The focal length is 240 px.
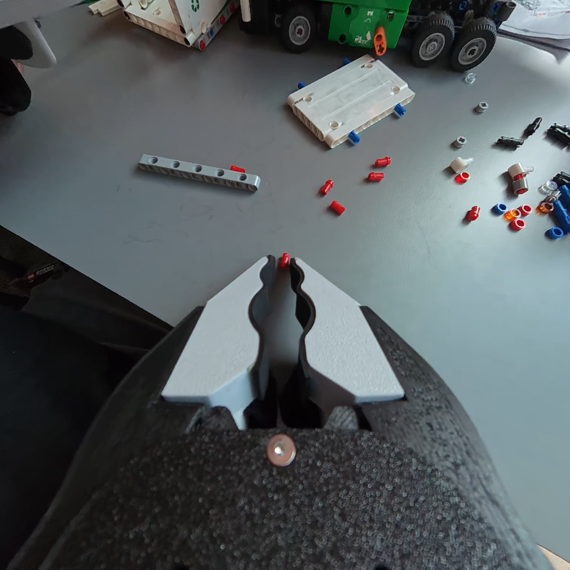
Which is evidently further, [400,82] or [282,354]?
[400,82]

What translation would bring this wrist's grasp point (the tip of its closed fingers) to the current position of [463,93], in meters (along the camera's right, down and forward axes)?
(0.151, -0.146, 0.049)

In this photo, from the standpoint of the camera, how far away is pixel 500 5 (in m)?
0.18

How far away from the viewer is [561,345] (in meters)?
0.14

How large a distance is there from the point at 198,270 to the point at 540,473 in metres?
0.22

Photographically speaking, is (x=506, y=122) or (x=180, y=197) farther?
(x=506, y=122)

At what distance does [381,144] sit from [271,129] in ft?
0.28

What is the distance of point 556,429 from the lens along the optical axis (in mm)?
129

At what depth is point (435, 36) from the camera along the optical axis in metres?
0.19

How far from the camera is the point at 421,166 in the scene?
17.9cm

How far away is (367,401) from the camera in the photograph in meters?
0.06

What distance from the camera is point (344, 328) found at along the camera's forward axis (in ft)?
0.28

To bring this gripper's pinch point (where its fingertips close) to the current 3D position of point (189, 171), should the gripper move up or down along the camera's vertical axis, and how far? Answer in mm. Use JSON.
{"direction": "up", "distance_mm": 63}

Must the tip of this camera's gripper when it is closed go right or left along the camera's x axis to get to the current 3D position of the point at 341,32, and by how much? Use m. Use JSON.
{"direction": "right", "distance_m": 0.047}

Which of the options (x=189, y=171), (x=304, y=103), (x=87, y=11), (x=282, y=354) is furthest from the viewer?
(x=87, y=11)

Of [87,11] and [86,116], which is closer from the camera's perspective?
[86,116]

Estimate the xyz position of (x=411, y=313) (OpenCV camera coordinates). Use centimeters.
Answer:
(7.7, 1.8, 14.7)

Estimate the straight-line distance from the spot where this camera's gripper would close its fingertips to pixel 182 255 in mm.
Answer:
66

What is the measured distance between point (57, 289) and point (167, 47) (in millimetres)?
280

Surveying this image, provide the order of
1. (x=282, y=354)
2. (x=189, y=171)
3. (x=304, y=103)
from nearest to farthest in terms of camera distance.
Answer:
(x=282, y=354)
(x=189, y=171)
(x=304, y=103)

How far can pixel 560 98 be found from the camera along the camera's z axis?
201 millimetres

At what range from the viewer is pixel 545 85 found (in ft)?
0.67

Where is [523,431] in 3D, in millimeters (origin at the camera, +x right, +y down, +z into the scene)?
(128, 79, 129)

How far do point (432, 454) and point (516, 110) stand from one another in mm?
279

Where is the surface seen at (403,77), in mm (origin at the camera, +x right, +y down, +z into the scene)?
(101, -178, 205)

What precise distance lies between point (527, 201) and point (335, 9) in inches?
7.94

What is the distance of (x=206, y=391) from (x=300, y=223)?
0.13m
